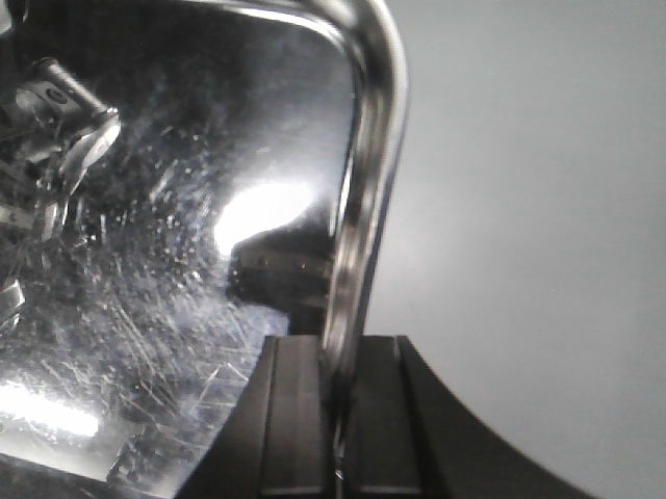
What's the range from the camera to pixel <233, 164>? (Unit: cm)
~15.0 cm
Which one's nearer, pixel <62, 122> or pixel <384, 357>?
pixel <384, 357>
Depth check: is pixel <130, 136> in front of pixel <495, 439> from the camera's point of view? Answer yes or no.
no
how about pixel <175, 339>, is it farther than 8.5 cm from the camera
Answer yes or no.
yes
